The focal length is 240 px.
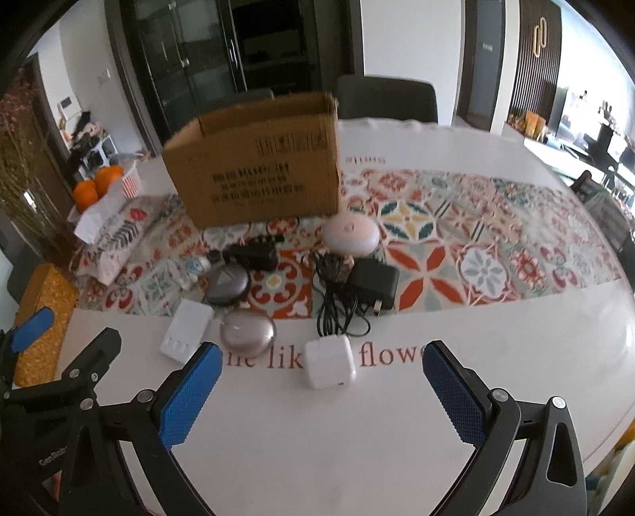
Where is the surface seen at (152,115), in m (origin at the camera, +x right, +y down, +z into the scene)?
(-1.233, -1.156, 1.183)

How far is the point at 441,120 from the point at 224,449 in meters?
1.823

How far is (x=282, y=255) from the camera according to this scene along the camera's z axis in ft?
1.041

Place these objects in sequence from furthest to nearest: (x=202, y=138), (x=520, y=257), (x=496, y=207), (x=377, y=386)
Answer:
(x=496, y=207), (x=520, y=257), (x=202, y=138), (x=377, y=386)

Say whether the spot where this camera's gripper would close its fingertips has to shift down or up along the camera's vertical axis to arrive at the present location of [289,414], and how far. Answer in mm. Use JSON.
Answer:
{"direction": "down", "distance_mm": 98}

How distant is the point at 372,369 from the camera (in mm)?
224

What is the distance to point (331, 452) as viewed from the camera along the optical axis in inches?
7.08

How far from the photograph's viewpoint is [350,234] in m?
0.285

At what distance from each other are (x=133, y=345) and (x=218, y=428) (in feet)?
0.571

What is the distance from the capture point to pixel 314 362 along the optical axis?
8.06 inches

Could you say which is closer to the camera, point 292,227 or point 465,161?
point 292,227

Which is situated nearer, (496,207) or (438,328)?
(438,328)

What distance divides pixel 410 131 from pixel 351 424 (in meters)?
0.652

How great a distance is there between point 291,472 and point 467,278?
29.6cm

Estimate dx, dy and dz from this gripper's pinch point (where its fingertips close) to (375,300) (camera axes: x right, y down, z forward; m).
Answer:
(0.055, -0.009, 0.120)

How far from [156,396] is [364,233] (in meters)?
0.265

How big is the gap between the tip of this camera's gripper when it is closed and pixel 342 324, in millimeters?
128

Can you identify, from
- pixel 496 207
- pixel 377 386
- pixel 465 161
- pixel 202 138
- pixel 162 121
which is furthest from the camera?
pixel 162 121

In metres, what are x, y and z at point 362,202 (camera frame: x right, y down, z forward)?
(0.065, -0.110, 0.367)

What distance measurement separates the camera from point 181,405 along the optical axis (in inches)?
2.71

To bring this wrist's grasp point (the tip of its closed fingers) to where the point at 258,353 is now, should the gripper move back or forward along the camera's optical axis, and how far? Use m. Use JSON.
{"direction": "forward", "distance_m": 0.096}

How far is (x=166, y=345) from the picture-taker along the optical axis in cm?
23.5

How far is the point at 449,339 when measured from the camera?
23.0 centimetres

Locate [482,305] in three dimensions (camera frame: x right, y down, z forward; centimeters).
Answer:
(19.5, 3.8, 24.8)

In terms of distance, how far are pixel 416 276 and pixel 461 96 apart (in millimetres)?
3829

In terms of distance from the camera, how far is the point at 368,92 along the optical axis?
2.188 feet
